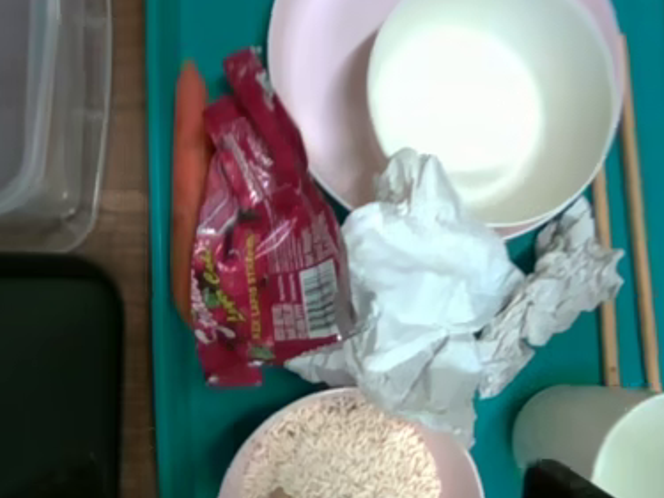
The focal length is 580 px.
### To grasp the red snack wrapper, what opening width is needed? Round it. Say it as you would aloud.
six centimetres

